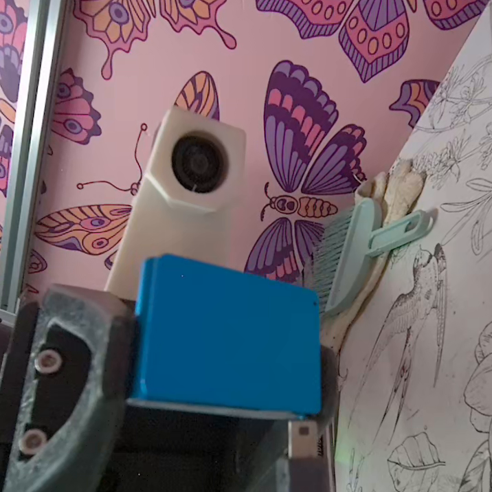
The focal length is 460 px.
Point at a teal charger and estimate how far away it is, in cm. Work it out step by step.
Pixel: (228, 348)
Endpoints: (138, 328), (319, 348)
Span in the image = sqrt((319 - 138)^2 + (348 - 328)^2) = 182 px
Actual span: about 3.9 cm
Distance from the camera = focal length * actual span / span in the image = 460 * 3.9 / 182 = 9.9 cm
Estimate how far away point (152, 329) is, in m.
0.087
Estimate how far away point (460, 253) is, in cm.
32.2
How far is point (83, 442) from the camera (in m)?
0.098
